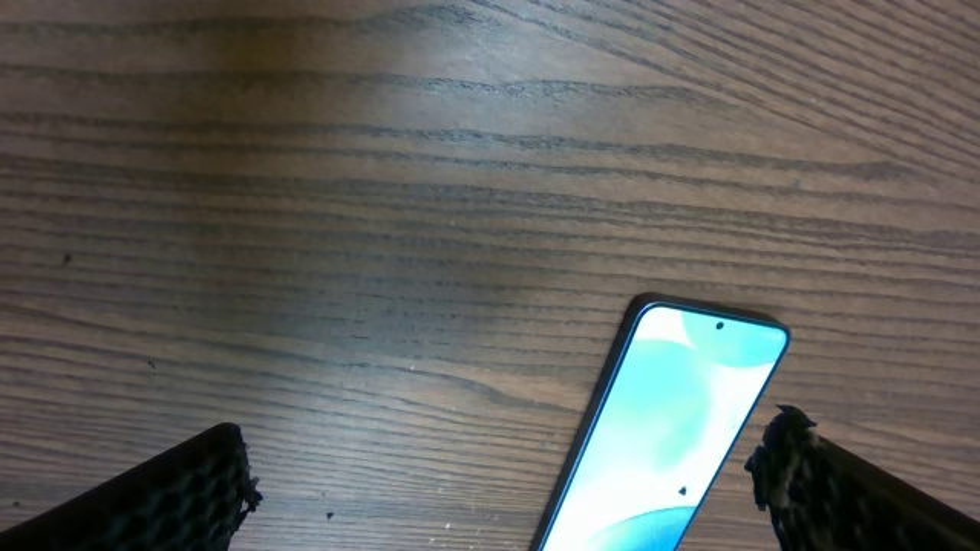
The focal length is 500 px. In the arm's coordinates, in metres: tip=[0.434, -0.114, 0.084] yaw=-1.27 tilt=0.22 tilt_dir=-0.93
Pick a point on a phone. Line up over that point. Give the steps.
Phone: at (695, 354)
Where the gripper would land: (434, 278)
Gap right in the picture: about 0.105 m
Gap up in the picture: about -0.038 m
Picture right, in the arm's axes = (cos(yaw), sin(yaw)) = (cos(-1.27), sin(-1.27)) = (0.296, -0.955)
Picture up, in the arm's axes = (-sin(yaw), cos(yaw)) = (0.955, 0.296)
Move = gap right * picture right + gap up * picture up = 0.105 * (0.296, -0.955) + (-0.038) * (0.955, 0.296) = (-0.005, -0.112) m
Target = tip + move = (0.434, -0.114) + (-0.005, -0.112) = (0.429, -0.226) m
Distance to move = sqrt((-0.005)^2 + (-0.112)^2) = 0.112 m
Already lined up (within 0.02 m)? 0.112 >= 0.02, so no
